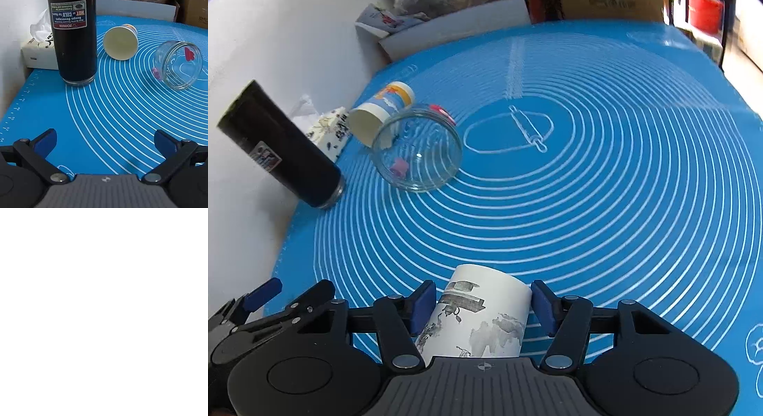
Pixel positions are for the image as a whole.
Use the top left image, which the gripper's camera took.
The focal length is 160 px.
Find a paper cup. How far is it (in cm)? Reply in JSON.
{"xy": [120, 42], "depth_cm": 29.6}
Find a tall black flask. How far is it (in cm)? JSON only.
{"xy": [71, 23], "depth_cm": 18.1}
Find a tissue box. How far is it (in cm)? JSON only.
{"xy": [38, 53], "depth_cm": 27.1}
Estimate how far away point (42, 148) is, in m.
0.11
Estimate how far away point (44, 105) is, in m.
0.23
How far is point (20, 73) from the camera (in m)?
0.28
